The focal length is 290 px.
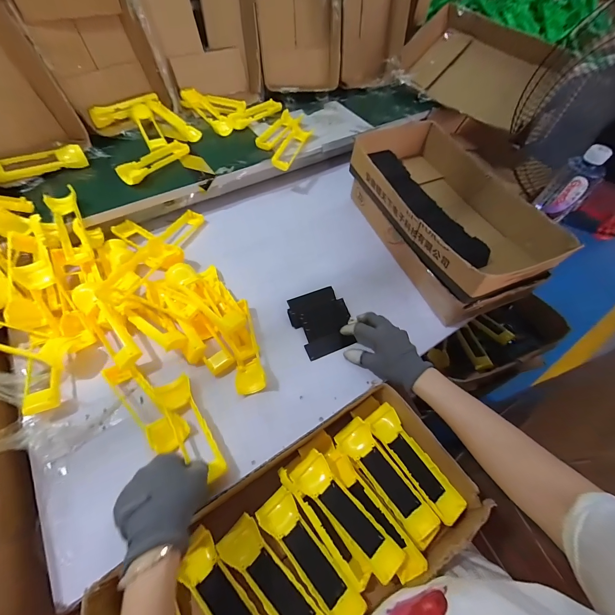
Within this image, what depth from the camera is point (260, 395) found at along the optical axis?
465mm

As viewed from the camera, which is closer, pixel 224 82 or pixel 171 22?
pixel 171 22

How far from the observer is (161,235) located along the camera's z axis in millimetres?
591

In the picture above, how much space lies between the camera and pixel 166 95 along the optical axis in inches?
29.11

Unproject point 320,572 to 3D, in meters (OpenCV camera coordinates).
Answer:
(0.017, 0.339, 0.374)

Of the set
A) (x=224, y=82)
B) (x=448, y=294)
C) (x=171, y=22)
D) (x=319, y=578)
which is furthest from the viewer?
(x=224, y=82)

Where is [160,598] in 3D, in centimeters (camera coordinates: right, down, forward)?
(-12.5, 24.8, 24.9)

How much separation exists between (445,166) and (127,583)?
0.857 meters

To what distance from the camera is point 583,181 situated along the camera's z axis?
0.504 metres

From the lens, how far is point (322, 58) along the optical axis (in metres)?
0.879

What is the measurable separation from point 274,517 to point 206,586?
102mm

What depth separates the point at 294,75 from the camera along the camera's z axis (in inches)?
36.14

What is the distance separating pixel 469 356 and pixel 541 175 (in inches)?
19.10

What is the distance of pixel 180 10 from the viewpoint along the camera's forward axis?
725mm

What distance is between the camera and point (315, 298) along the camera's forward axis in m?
0.545

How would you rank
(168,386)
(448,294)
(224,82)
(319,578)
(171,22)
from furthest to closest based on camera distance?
(224,82) > (171,22) > (448,294) > (168,386) > (319,578)

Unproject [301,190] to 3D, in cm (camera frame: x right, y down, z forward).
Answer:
(-1.5, -30.3, 75.8)

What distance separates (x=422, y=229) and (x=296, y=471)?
431 mm

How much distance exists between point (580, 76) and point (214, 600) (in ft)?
9.547

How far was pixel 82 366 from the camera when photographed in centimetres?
48.4

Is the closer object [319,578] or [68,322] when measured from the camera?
[319,578]

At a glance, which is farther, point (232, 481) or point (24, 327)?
point (24, 327)

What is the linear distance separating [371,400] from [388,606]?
24.1cm
